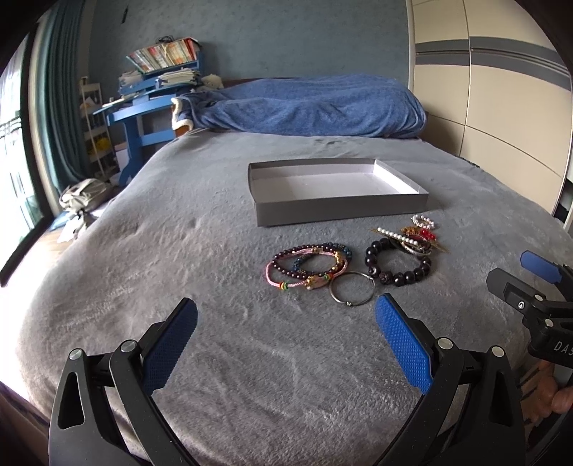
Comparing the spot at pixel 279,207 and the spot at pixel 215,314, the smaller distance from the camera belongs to the spot at pixel 215,314.
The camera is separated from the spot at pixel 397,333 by 8 centimeters.
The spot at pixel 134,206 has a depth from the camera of 34 centimeters.
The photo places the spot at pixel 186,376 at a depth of 13 centimeters.
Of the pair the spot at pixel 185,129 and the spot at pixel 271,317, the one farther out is the spot at pixel 185,129.
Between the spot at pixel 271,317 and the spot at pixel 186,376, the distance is 9 centimeters.
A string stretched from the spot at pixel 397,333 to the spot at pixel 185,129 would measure 118 centimeters.
